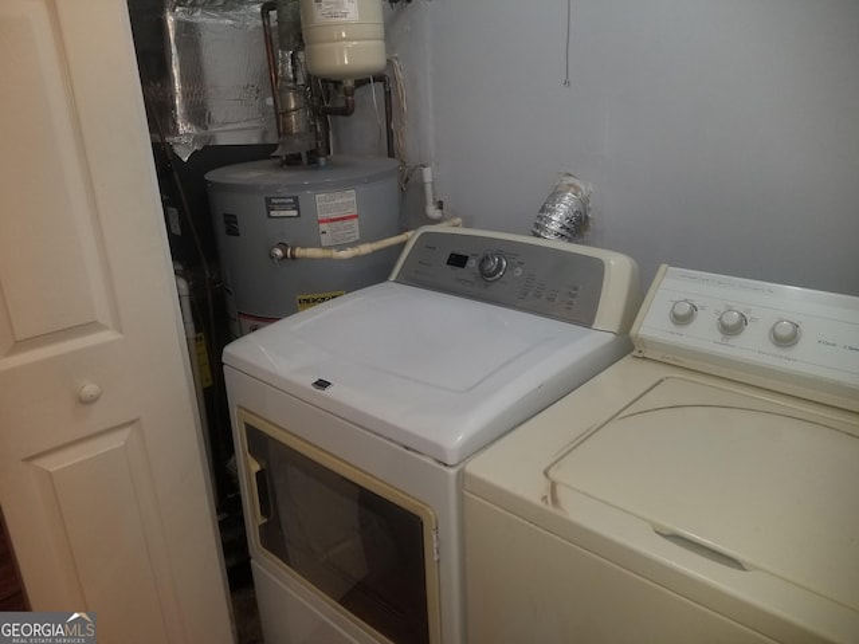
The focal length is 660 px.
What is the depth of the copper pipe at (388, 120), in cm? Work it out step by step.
Endpoints: (359, 80), (395, 158)
Real span ≈ 23.7 cm
Apparent span = sqrt((395 - 359)^2 + (158 - 80)^2) = 86 px
Depth = focal length * real span / apparent span = 660 * 23.7 / 86 = 181.9 cm
